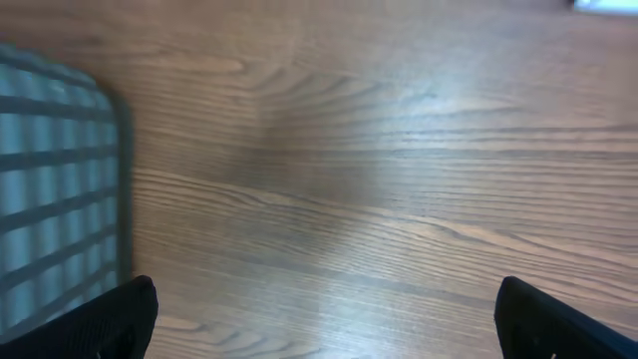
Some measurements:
<question>Check the distance from my fingertips to the basket at <50, 179>.
1: 5.0 cm
2: 10.7 cm
3: 22.7 cm</question>
<answer>3</answer>
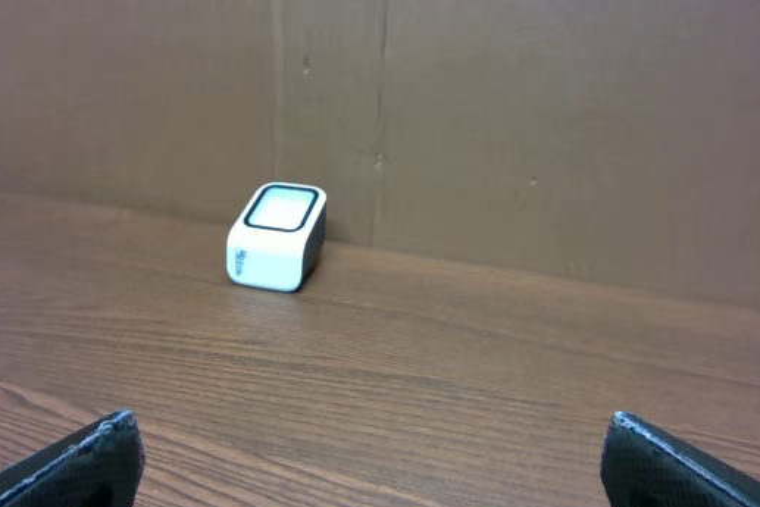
<question>Check the distance from my fingertips to the scanner.
1: 26.2 cm
2: 15.5 cm
3: 9.2 cm
4: 44.3 cm</question>
<answer>4</answer>
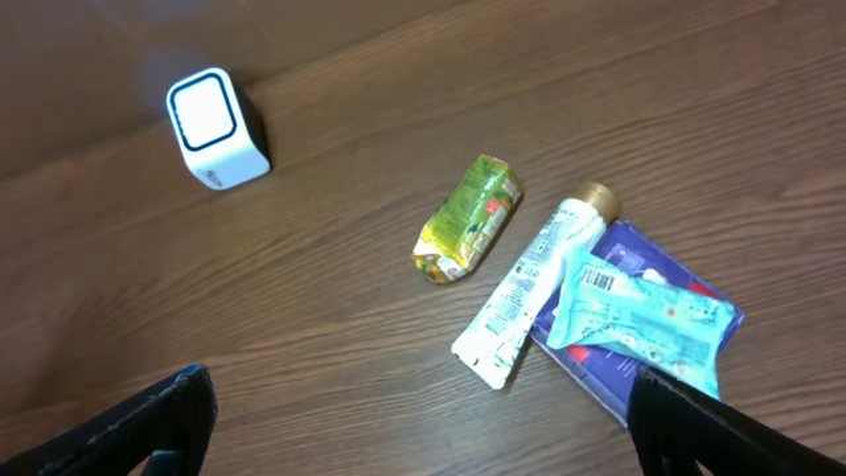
<question>Check the distance from my fingertips to the blue pouch at <648, 324>.
1: 47.9 cm
2: 80.4 cm
3: 28.5 cm</question>
<answer>3</answer>
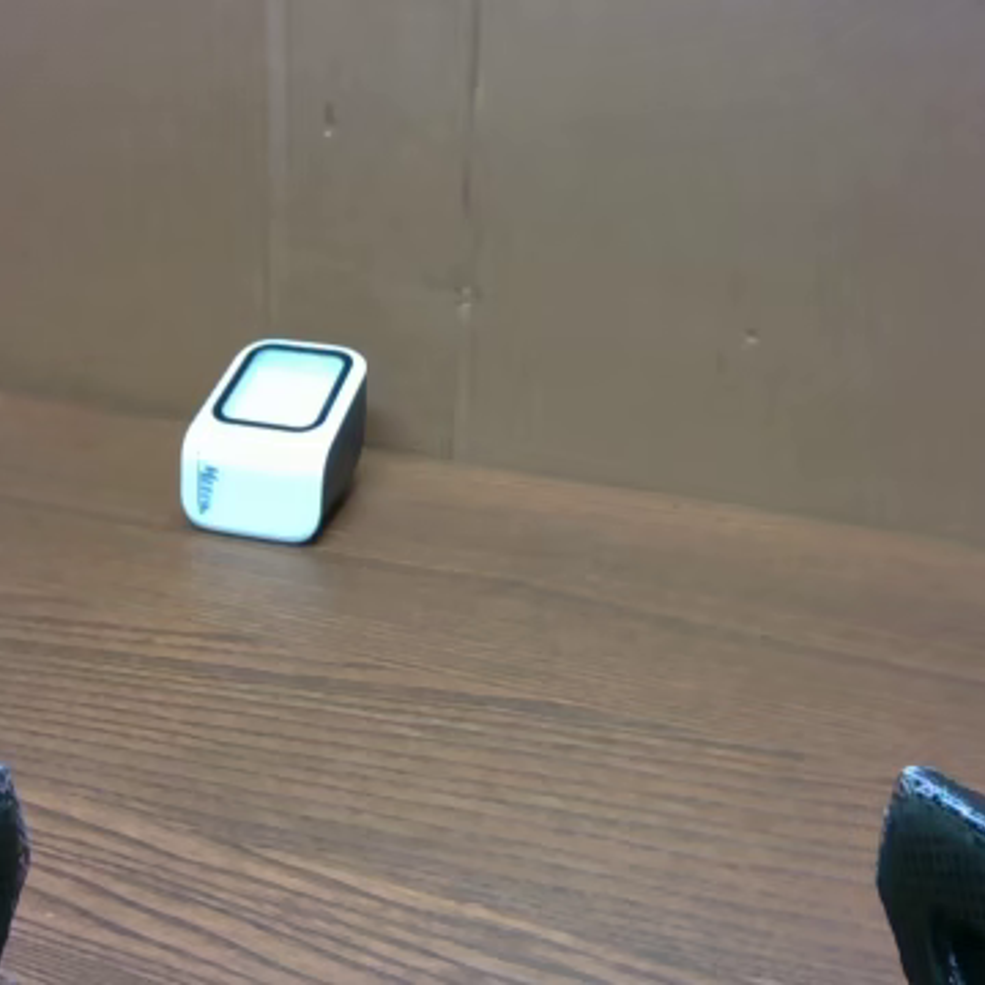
<question>Check the distance from my fingertips to the scanner.
1: 44.3 cm
2: 20.3 cm</question>
<answer>1</answer>
